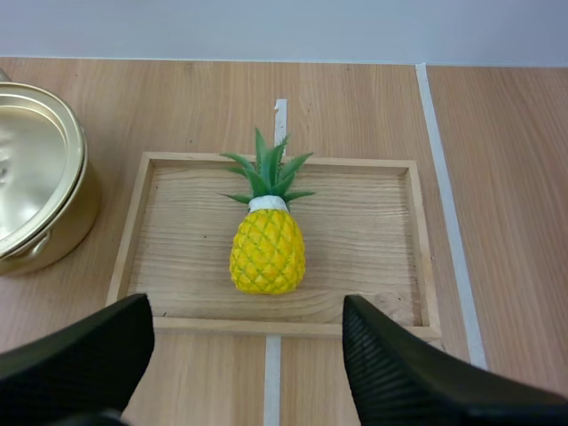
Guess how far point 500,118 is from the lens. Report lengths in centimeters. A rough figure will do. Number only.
38
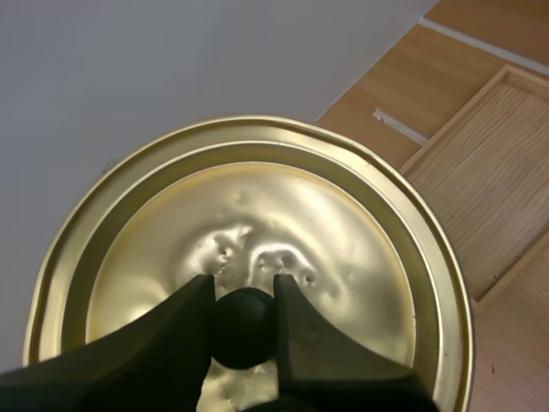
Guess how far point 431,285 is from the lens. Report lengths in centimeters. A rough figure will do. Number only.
13
